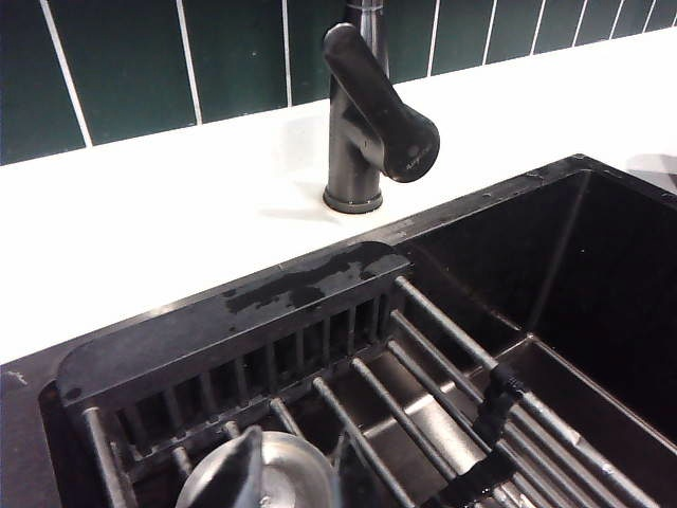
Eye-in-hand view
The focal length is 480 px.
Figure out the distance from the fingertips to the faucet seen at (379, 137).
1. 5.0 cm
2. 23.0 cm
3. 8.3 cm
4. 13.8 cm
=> 2
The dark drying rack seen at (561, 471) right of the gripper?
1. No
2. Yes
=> 2
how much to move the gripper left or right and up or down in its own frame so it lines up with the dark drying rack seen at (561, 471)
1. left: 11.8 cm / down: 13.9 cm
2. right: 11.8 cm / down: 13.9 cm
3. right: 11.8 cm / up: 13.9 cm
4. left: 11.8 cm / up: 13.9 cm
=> 2
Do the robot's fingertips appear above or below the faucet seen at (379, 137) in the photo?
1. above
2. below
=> 2
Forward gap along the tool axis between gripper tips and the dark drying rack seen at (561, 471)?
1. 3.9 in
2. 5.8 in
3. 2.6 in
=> 1
